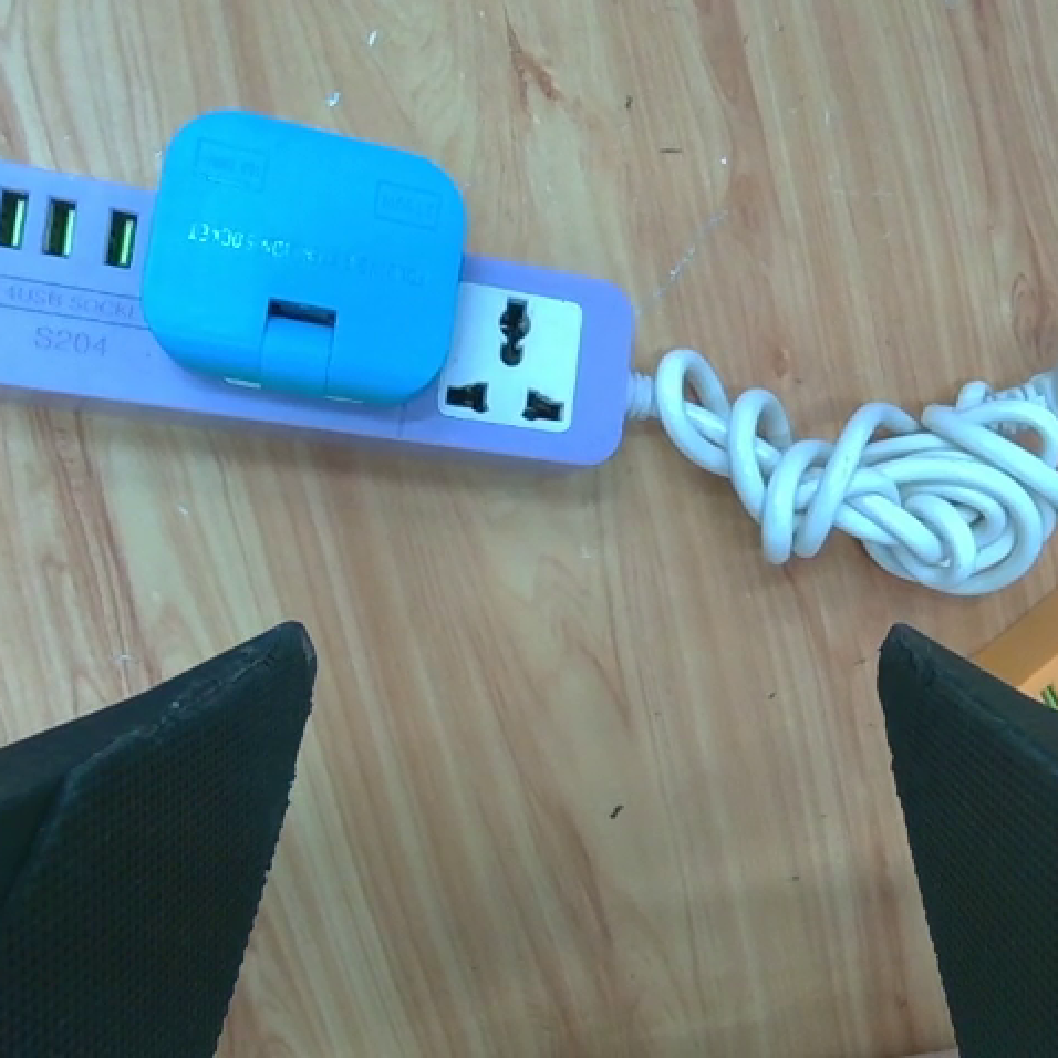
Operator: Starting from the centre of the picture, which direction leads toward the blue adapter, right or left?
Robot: left
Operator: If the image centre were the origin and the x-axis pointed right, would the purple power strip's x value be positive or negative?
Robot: negative
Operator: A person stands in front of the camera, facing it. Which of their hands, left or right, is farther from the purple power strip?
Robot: left
